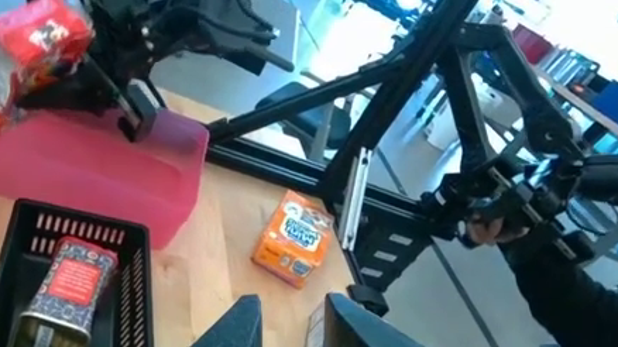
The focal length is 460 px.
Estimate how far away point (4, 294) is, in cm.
32.2
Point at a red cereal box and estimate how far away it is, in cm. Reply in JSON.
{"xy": [33, 41], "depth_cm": 32.1}
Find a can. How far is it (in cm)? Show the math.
Position in the image: (51, 340)
Edge pixels: (35, 295), (93, 316)
Apparent span = sqrt((93 - 35)**2 + (316 - 295)**2) = 62 px
True span ~ 3.9 cm
Depth = focal length * true span / apparent span = 460 * 3.9 / 62 = 28.9 cm
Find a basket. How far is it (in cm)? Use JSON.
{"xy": [10, 296], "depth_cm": 34.2}
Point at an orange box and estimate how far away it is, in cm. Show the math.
Position in the image: (292, 246)
Edge pixels: (270, 224), (323, 256)
Apparent span = sqrt((323 - 270)**2 + (256 - 224)**2) = 62 px
True span ~ 7.1 cm
Depth = focal length * true span / apparent span = 460 * 7.1 / 62 = 52.7 cm
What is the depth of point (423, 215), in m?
0.80
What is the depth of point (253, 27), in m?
0.44
